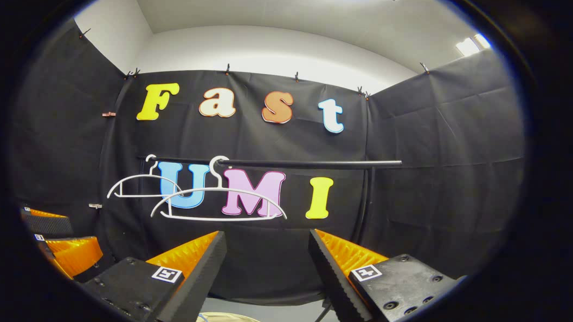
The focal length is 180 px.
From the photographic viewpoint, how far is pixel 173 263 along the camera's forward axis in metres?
0.07

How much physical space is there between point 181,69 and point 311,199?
1.37 meters

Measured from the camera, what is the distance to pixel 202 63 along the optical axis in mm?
1024

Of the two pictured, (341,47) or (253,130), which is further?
(341,47)

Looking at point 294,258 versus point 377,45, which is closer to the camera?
point 294,258

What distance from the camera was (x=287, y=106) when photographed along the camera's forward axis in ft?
3.47

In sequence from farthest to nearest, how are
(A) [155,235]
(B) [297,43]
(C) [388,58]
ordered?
(C) [388,58] → (B) [297,43] → (A) [155,235]

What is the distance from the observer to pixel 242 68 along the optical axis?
110.2cm

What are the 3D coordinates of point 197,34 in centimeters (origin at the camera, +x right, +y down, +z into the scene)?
(-84.6, -144.0, 110.0)

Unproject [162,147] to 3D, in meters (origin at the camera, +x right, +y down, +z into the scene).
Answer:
(-0.718, -0.083, 0.825)

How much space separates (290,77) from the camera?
112.5 centimetres

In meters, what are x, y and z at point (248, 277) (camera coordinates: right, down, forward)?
(-0.213, 0.848, 0.843)

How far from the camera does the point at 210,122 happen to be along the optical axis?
923 millimetres

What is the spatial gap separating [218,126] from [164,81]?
0.58 meters

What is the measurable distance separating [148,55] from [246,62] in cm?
102.6

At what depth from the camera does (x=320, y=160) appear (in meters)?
1.05

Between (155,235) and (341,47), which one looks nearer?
(155,235)

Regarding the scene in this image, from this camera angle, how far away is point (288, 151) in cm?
101.1

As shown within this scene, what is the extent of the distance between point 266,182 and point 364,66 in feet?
6.43

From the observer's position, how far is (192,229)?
0.81 meters

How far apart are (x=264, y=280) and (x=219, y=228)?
513 mm

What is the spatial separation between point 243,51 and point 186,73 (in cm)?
61.7

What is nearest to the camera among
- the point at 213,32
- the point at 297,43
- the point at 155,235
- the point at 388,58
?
the point at 155,235
